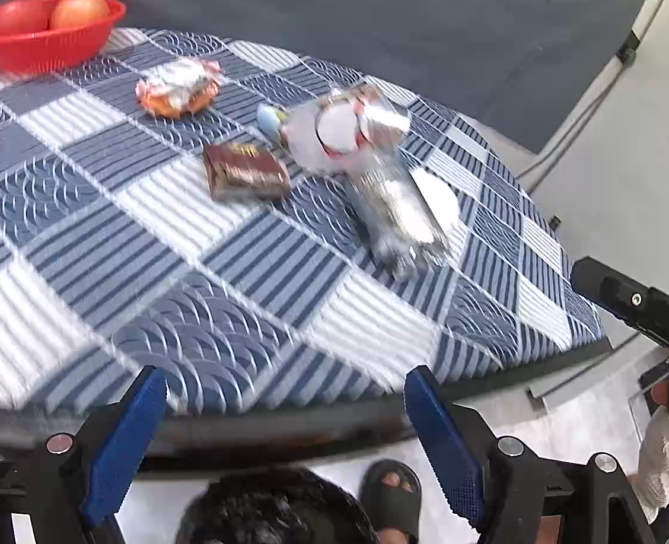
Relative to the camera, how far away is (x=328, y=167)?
0.913 ft

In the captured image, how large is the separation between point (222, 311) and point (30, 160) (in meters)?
0.187

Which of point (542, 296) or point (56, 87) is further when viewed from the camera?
point (542, 296)

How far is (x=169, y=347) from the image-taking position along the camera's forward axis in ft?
0.526

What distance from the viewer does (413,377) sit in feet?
0.370

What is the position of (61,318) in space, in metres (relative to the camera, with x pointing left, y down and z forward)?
(0.134, 0.023, 0.143)

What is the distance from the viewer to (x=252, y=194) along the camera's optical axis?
9.42 inches

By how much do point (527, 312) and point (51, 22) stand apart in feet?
1.898

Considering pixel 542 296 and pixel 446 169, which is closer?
pixel 542 296

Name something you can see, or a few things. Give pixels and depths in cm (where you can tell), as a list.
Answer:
- silver foil bag [397,216]: 23.8 cm
- clear crumpled bag [340,130]
- blue-and-white checked table [61,260]: 16.1 cm
- orange-and-silver wrapper [177,88]: 25.0 cm
- brown wrapper [245,171]: 22.4 cm

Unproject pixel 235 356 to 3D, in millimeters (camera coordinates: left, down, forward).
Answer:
(48, 42, 172)

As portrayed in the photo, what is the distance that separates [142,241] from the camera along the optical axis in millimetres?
194

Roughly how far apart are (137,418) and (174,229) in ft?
0.488

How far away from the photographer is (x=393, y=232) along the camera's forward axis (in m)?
0.240

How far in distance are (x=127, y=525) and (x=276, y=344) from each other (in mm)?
452

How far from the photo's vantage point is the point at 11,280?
0.139m

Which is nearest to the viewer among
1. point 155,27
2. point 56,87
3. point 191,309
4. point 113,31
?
point 191,309

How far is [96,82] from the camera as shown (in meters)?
0.273
